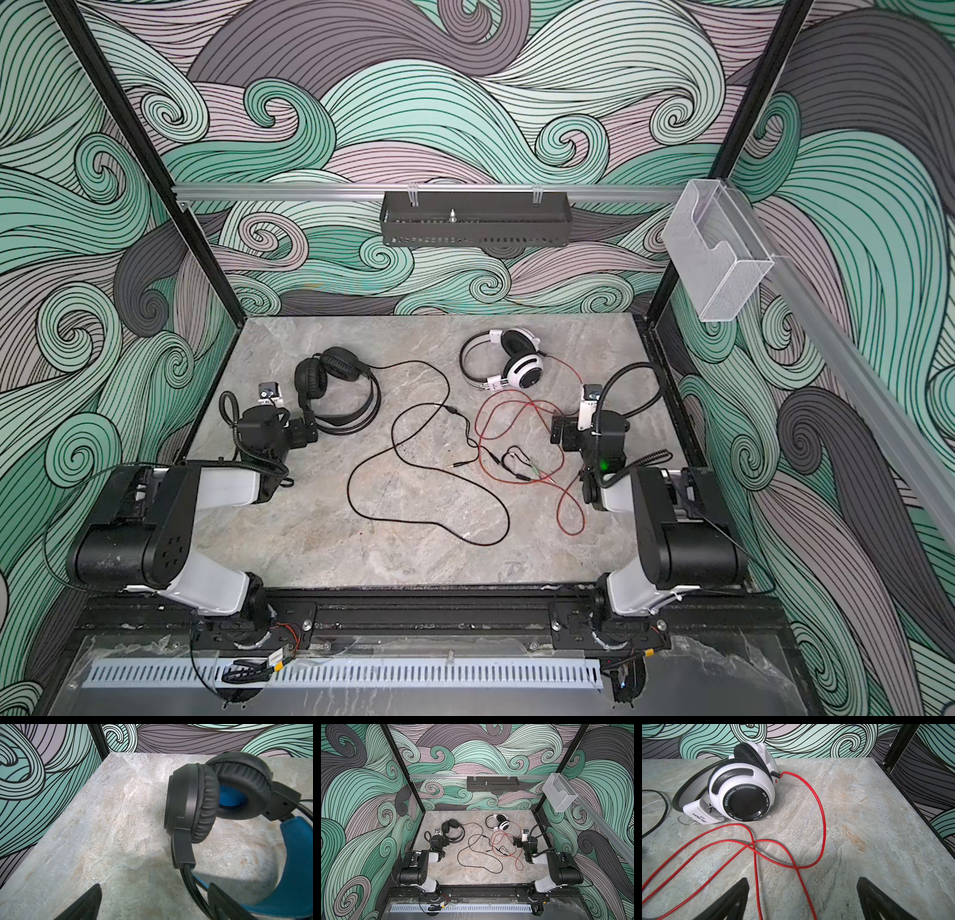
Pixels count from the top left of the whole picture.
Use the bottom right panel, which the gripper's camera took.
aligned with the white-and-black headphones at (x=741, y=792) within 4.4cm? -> no
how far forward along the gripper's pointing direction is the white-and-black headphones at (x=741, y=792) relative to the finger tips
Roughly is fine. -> 10cm.
